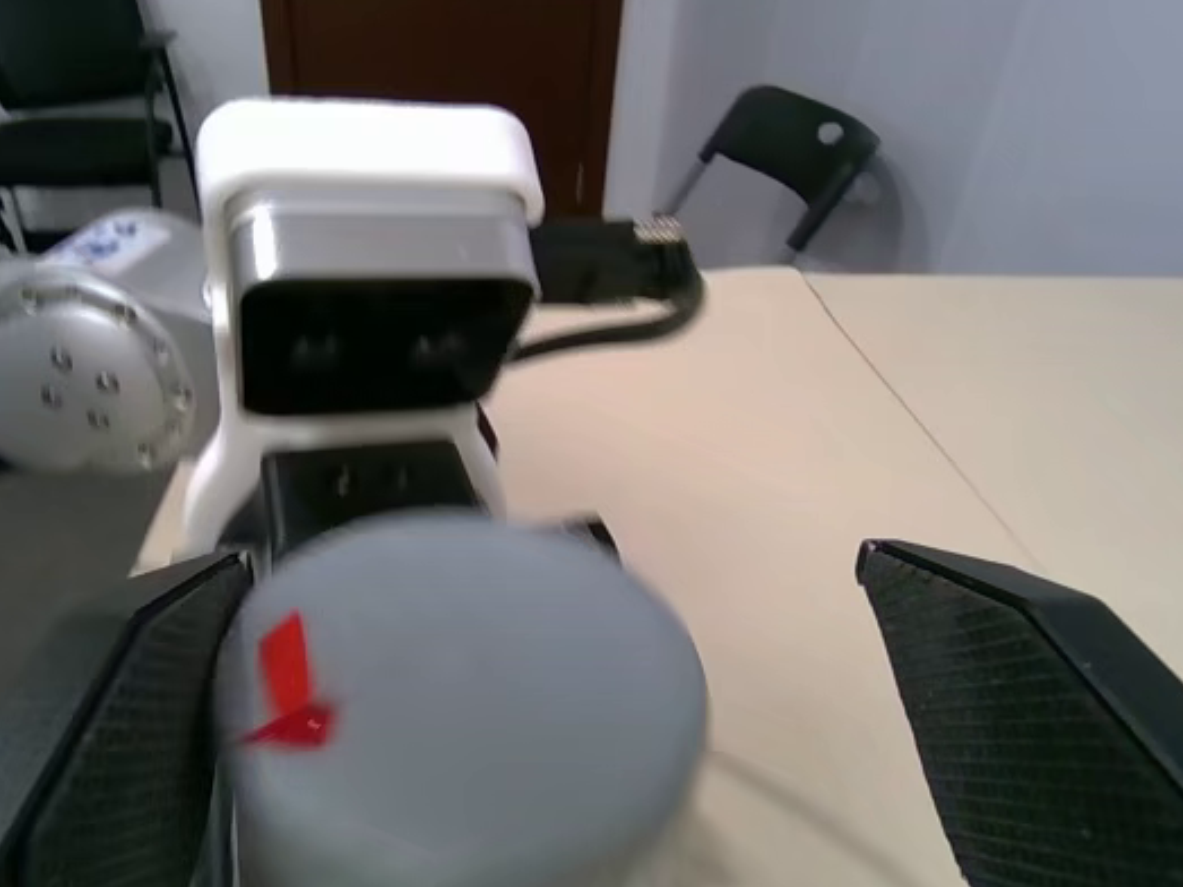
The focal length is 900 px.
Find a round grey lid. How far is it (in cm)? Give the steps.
Pixel: (510, 695)
Opposite edges: (218, 708), (704, 708)
Size in pixels = 704 - 218 = 486 px
True size ≈ 4.5 cm
Distance = focal length × true size / size in pixels = 900 × 4.5 / 486 = 8.3 cm
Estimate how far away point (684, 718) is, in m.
0.081
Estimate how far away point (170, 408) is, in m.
0.222
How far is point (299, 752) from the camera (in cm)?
7.5
